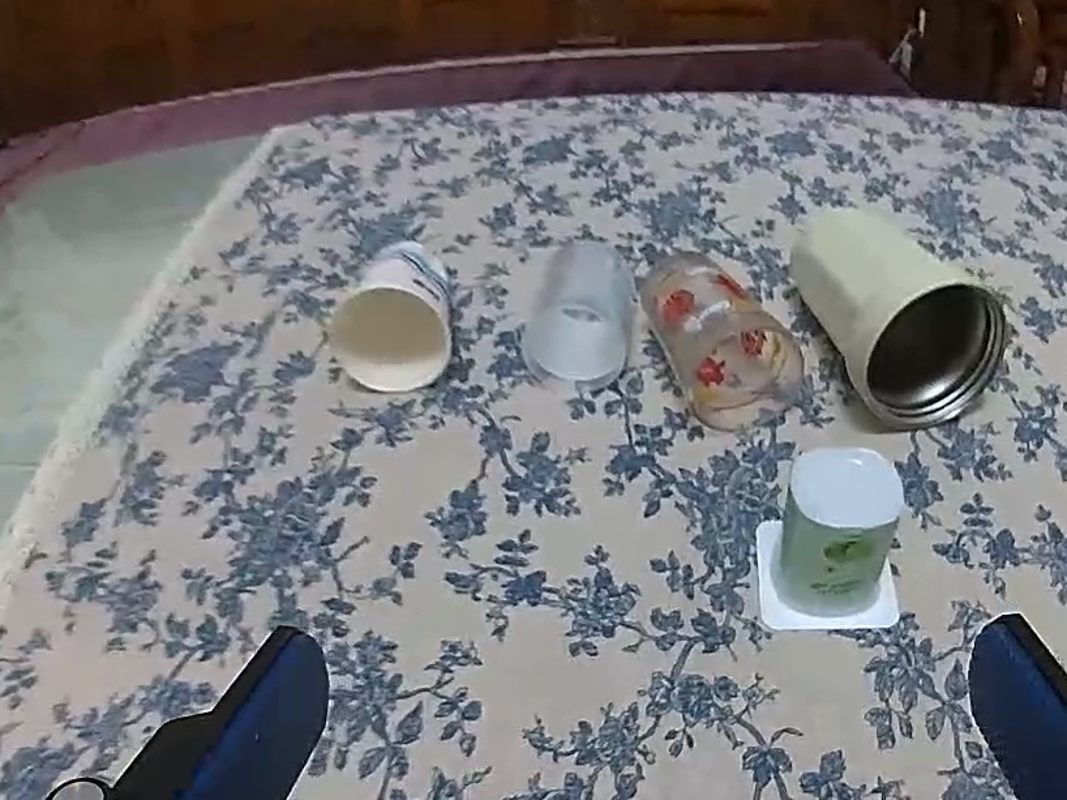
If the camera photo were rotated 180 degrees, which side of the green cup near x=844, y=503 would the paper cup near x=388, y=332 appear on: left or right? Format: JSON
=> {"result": "right"}
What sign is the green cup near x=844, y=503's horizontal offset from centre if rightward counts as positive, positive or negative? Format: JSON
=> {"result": "positive"}
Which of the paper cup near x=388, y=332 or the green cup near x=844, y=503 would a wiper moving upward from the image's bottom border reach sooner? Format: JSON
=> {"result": "the green cup"}
